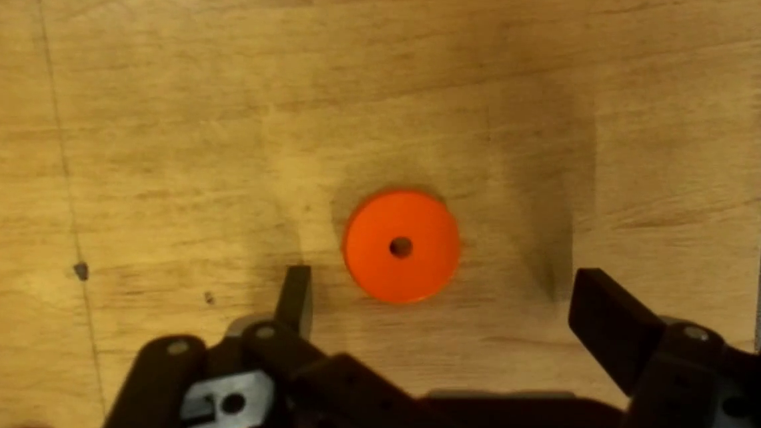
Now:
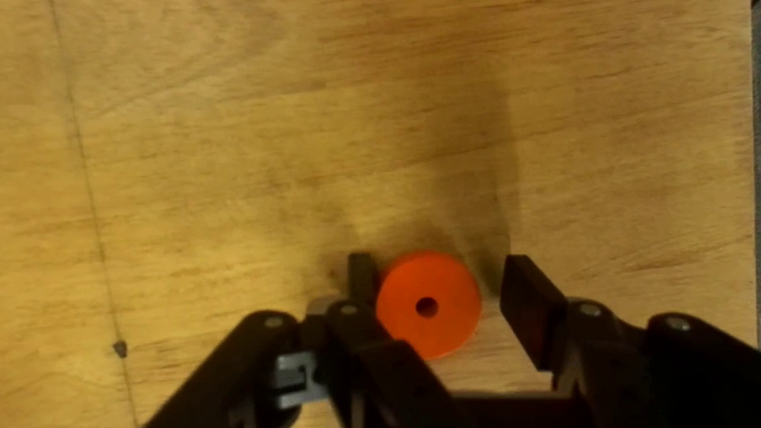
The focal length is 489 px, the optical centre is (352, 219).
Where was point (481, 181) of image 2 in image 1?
[474, 119]
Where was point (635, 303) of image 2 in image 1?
[628, 263]
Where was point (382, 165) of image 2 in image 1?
[368, 94]
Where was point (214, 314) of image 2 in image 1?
[181, 241]
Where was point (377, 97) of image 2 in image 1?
[368, 18]
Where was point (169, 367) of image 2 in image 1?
[132, 294]
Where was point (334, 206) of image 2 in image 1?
[314, 135]
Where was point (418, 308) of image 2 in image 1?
[391, 247]
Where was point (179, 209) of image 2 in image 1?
[149, 126]
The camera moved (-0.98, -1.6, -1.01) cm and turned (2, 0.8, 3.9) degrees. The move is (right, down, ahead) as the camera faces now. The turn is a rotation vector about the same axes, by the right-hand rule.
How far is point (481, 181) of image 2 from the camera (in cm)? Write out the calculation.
Match in image 1: (474, 119)
Lens distortion: small
Without the rotation = (474, 119) rotated by (-2, -0.8, -3.9) degrees = (460, 129)
Shift in y = 129 - 181 = -52 px
Pixels from centre = 129 - 219 = -90 px
Depth = (focal length × move down - pixels from centre × move ahead) / shift = (489 × (-1.6) - (-90) × (-1.01)) / (-52) = (-782.4 - 90.9) / (-52) = -873.3 / (-52) = 16.8 cm
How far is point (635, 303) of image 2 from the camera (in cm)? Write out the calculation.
Match in image 1: (628, 263)
Lens distortion: small
Without the rotation = (628, 263) rotated by (-2, -0.8, -3.9) degrees = (623, 261)
Shift in y = 261 - 303 = -42 px
Pixels from centre = 261 - 219 = 42 px
Depth = (focal length × move down - pixels from centre × move ahead) / shift = (489 × (-1.6) - 42 × (-1.01)) / (-42) = (-782.4 - (-42.42)) / (-42) = -739.98 / (-42) = 17.6 cm
